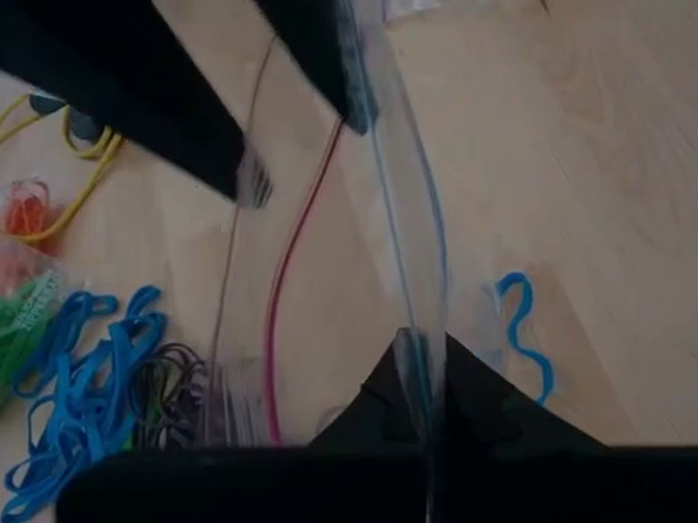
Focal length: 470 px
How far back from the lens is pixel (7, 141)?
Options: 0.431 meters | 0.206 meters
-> 0.431 meters
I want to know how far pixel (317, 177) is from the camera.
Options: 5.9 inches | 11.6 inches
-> 11.6 inches
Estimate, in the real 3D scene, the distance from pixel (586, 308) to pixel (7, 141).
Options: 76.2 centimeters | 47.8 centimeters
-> 47.8 centimeters
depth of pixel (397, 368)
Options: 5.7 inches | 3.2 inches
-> 3.2 inches
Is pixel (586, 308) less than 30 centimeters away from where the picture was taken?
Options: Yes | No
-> Yes
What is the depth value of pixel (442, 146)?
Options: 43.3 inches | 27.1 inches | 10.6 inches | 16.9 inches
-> 10.6 inches
